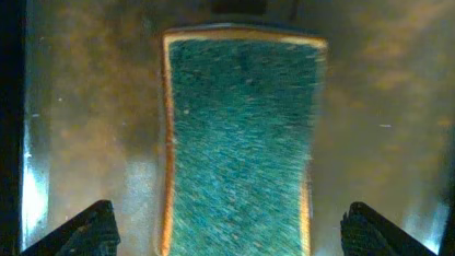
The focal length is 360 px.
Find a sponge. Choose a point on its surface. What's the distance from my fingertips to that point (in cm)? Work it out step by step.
Where the fingertips would meet: pixel (227, 220), depth ≈ 9.5 cm
Sponge: pixel (243, 71), depth ≈ 11.1 cm
Forward = object depth - fingertip depth = 11.1 - 9.5 = 1.6 cm
Right of the fingertips ≈ 0.5 cm
Down from the fingertips ≈ -4.1 cm
Distance = sqrt(forward^2 + right^2 + down^2) = sqrt(1.6^2 + 0.5^2 + (-4.1)^2) = 4.4 cm
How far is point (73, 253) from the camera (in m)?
0.072
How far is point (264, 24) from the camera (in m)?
0.136
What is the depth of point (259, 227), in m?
0.122
